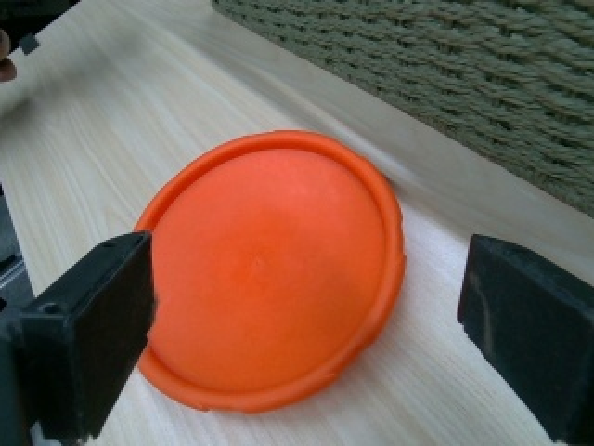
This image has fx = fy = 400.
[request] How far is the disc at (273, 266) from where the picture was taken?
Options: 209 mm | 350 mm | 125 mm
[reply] 209 mm
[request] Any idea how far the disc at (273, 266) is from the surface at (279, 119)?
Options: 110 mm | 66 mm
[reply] 110 mm
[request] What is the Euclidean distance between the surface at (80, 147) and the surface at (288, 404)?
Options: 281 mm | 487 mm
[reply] 281 mm
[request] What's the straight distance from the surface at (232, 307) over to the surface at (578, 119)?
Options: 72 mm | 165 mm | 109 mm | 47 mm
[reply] 165 mm
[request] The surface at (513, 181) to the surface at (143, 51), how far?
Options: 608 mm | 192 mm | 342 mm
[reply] 342 mm
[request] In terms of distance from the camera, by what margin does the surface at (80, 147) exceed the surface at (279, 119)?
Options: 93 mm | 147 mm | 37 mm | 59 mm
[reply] 59 mm
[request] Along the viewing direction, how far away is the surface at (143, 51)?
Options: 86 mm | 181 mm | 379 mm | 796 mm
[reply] 379 mm
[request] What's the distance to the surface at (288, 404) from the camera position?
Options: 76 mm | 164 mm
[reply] 164 mm
